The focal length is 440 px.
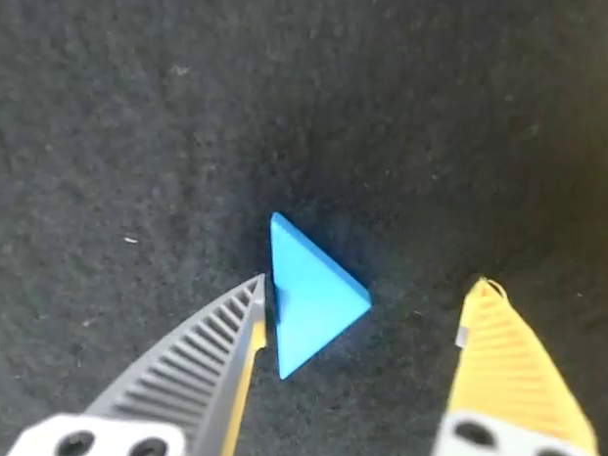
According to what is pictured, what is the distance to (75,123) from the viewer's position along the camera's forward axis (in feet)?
0.330

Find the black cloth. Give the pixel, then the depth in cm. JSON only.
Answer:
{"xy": [137, 109], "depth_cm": 9.9}

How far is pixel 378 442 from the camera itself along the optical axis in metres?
0.141

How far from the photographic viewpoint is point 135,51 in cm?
9.6

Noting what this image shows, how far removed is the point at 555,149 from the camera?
0.106 meters

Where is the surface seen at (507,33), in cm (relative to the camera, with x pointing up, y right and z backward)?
(4.1, 4.3, -9.6)

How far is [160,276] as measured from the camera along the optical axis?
0.115 meters

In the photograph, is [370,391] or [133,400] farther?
[370,391]

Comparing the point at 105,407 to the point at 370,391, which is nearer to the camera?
the point at 105,407

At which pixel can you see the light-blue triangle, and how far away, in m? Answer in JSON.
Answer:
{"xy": [309, 299], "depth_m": 0.115}

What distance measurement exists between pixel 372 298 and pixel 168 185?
0.196 ft

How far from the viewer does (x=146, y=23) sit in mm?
94

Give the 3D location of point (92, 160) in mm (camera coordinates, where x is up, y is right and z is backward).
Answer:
(16, -49, -103)

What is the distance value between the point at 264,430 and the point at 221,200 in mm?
75

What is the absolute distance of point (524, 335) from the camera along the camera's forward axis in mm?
100

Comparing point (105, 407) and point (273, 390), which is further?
point (273, 390)

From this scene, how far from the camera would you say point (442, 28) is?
94 mm

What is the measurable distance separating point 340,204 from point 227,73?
40 millimetres

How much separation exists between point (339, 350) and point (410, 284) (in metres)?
0.028
